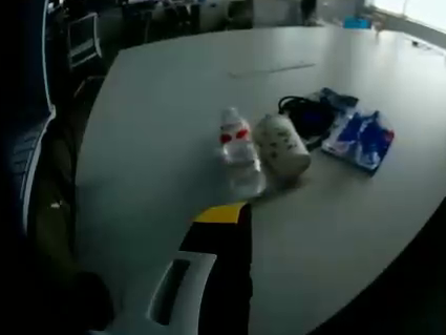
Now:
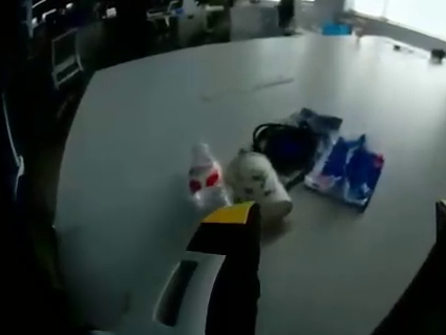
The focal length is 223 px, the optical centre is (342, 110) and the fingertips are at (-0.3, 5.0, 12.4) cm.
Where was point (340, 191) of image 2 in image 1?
[353, 155]
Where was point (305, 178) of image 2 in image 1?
[323, 143]
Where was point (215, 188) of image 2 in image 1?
[244, 142]
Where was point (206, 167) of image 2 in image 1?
[235, 124]
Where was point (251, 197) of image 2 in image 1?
[273, 152]
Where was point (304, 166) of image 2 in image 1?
[322, 133]
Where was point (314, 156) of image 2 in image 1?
[330, 127]
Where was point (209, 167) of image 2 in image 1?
[238, 124]
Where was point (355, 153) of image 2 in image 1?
[368, 125]
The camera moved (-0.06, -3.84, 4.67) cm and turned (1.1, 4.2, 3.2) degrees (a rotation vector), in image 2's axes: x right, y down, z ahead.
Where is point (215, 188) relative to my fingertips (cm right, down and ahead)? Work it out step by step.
Same point in image 1: (244, 142)
Lens distortion: too large to triangulate
Estimated depth ≈ 22.6 cm
Right of the camera ≈ -15.3 cm
Down from the camera ≈ 9.4 cm
From the fingertips = (right, down, depth) − fingertips = (-15.3, 9.4, 22.6) − (-0.3, 5.0, 12.4) = (-15.0, 4.4, 10.2) cm
Is that point where the fingertips would close? no
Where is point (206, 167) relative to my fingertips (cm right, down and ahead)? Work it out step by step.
Same point in image 1: (235, 124)
Lens distortion: too large to triangulate
Estimated depth ≈ 24.8 cm
Right of the camera ≈ -18.0 cm
Down from the camera ≈ 7.6 cm
From the fingertips = (right, down, depth) − fingertips = (-18.0, 7.6, 24.8) − (-0.3, 5.0, 12.4) = (-17.7, 2.6, 12.4) cm
Is that point where the fingertips would close? no
